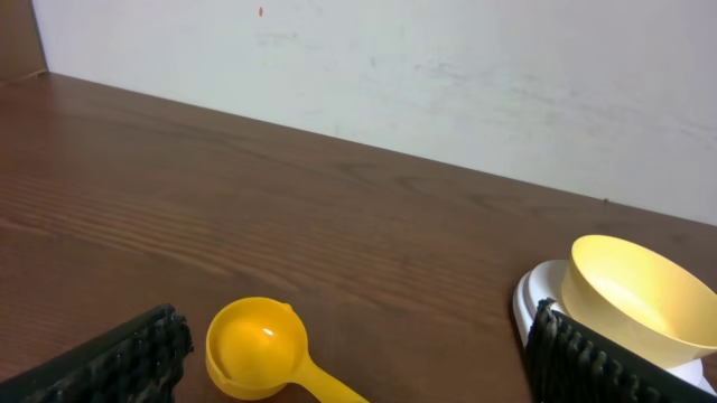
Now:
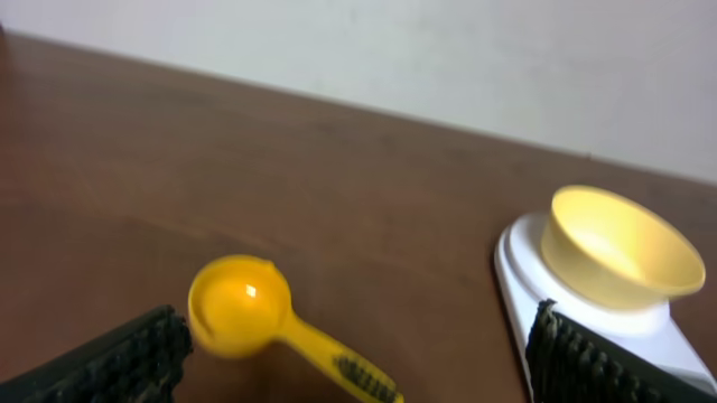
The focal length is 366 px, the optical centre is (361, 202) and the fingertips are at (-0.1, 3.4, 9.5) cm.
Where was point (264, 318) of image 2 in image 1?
[280, 363]
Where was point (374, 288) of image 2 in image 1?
[390, 333]
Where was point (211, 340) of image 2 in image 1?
[226, 382]
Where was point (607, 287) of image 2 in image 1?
[633, 339]
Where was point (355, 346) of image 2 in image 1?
[369, 395]
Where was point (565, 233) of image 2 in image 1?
[586, 282]
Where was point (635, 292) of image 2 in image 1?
[663, 346]
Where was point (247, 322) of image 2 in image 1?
[262, 367]
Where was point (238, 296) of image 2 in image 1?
[254, 339]
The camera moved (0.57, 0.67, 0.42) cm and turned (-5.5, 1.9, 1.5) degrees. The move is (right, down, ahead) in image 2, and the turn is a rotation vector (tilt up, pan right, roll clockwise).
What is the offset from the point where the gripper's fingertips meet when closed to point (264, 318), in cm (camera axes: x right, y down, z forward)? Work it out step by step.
In image 1: (280, 363)
Lens distortion: small
Without the rotation = (280, 363) rotated by (5.5, -1.9, -1.5) degrees = (274, 326)
Parallax in x = 274 - 264 = 10 px
Pixels from centre = 274 - 361 = -87 px
Depth = (focal length * move right - pixels from centre * move ahead) / parallax = (366 * 0.57 - (-87) * 0.42) / 10 = (208.62 - (-36.54)) / 10 = 245.16 / 10 = 24.5 cm
Right of the camera = (x - centre x) * depth / focal length = (264 - 361) * 24.5 / 366 = -6.5 cm
Down from the camera = (y - centre y) * depth / focal length = (318 - 202) * 24.5 / 366 = 7.8 cm
From the fingertips = (right, down, depth) - fingertips = (-6.5, 7.8, 24.5) - (-0.1, 3.4, 9.5) = (-6.4, 4.4, 15.0) cm
Between the fingers? no
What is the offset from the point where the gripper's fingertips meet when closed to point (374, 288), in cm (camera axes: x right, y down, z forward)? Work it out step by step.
In image 1: (390, 333)
Lens distortion: small
Without the rotation = (390, 333) rotated by (5.5, -1.9, -1.5) degrees = (380, 294)
Parallax in x = 380 - 374 = 6 px, too small to triangulate
Depth by eye: about 30.6 cm
Right of the camera = (x - centre x) * depth / focal length = (374 - 361) * 30.6 / 366 = 1.1 cm
Down from the camera = (y - centre y) * depth / focal length = (288 - 202) * 30.6 / 366 = 7.2 cm
From the fingertips = (right, down, depth) - fingertips = (1.1, 7.2, 30.6) - (-0.1, 3.4, 9.5) = (1.2, 3.8, 21.1) cm
Between the fingers? no
